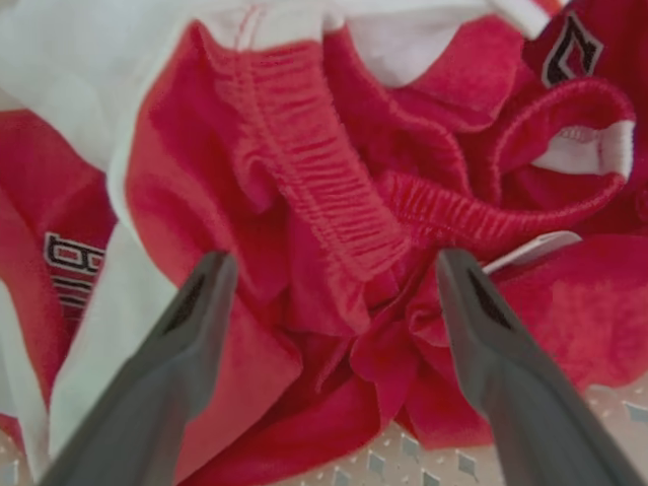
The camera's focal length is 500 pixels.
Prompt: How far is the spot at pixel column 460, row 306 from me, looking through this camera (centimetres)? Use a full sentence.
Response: The z-distance from the camera to the spot at pixel column 460, row 306 is 8.9 cm.

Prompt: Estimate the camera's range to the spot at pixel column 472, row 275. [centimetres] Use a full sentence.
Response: The distance from the camera to the spot at pixel column 472, row 275 is 9.4 cm.

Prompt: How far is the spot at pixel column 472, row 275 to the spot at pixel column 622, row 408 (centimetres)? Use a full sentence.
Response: The actual distance between the spot at pixel column 472, row 275 and the spot at pixel column 622, row 408 is close to 7.8 cm.

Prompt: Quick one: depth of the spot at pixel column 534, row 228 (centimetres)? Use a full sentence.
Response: In camera coordinates, the spot at pixel column 534, row 228 has a depth of 14.1 cm.

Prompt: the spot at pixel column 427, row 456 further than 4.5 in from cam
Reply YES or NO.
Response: YES

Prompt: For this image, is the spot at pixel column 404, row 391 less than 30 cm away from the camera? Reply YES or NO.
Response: YES

